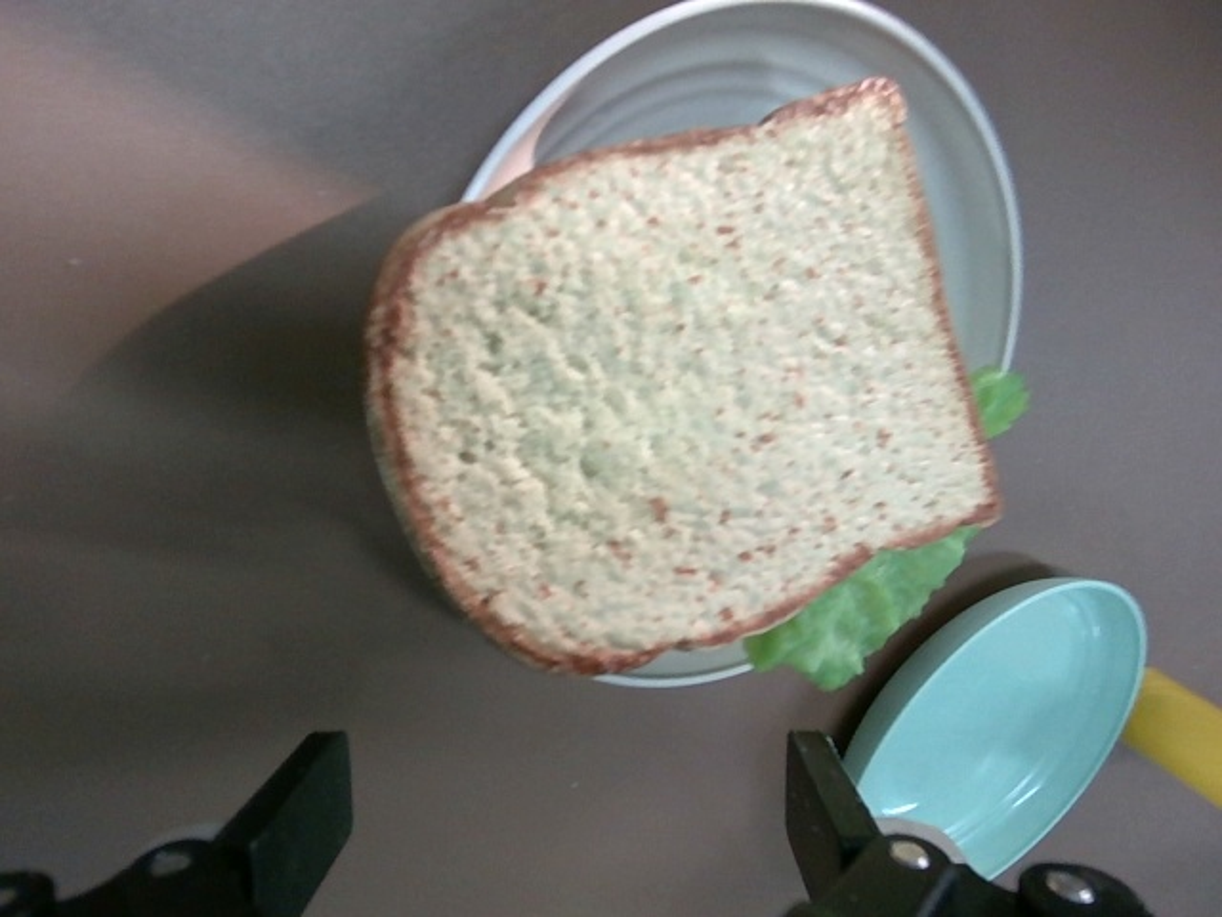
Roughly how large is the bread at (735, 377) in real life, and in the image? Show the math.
True size ≈ 12.2 cm
Endpoints: (383, 469), (947, 323)
Apparent size = √((947 − 383)² + (469 − 323)²) = 583 px
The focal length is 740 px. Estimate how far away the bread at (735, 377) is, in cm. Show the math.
Distance from the camera = focal length × true size ÷ apparent size = 740 × 12.2 ÷ 583 = 15.5 cm
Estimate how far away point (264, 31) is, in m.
0.16
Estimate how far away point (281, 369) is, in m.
0.18
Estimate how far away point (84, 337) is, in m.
0.16
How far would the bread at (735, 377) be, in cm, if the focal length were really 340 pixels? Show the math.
Distance from the camera = focal length × true size ÷ apparent size = 340 × 12.2 ÷ 583 = 7.1 cm
